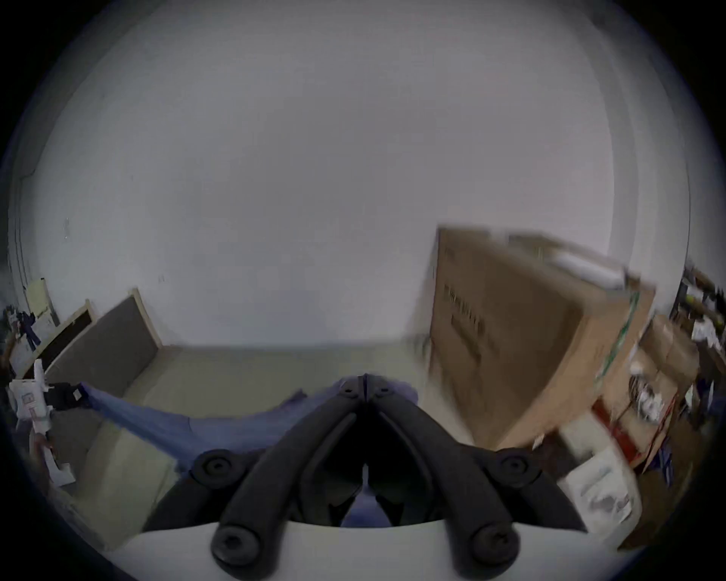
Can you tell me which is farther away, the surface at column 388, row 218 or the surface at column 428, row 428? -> The surface at column 388, row 218
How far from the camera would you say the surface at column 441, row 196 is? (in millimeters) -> 692 millimeters
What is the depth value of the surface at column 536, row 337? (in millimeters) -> 291 millimeters
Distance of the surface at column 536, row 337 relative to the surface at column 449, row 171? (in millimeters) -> 624 millimeters
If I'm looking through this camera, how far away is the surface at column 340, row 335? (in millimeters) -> 905 millimeters
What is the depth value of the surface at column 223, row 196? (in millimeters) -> 628 millimeters
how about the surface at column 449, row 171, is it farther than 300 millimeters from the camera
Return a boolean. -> True
